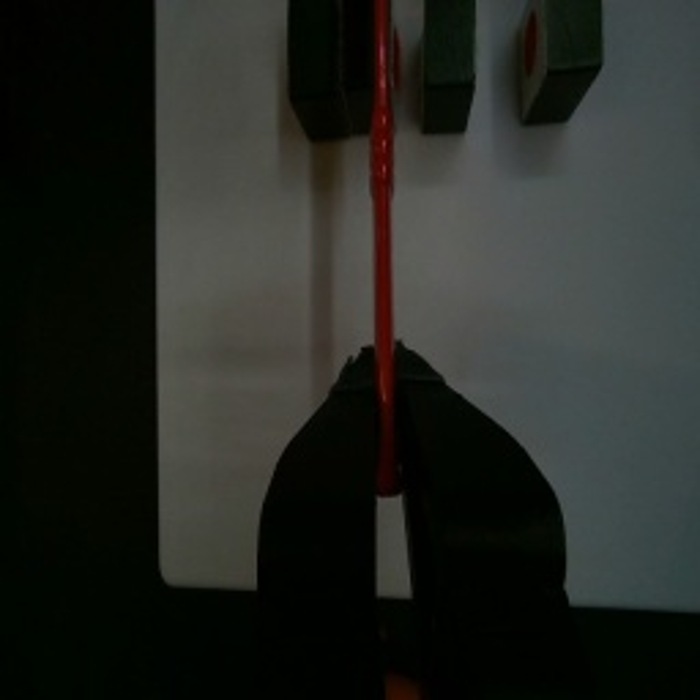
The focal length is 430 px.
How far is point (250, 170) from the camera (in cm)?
20.0
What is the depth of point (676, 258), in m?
0.174
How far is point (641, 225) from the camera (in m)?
0.176
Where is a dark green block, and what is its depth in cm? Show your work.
Location: (449, 80)
Edges: (422, 66), (474, 66)
Span in pixels = 474 - 422 = 52 px
Actual span ≈ 1.9 cm
Depth = focal length · actual span / span in pixels = 430 · 1.9 / 52 = 15.7 cm
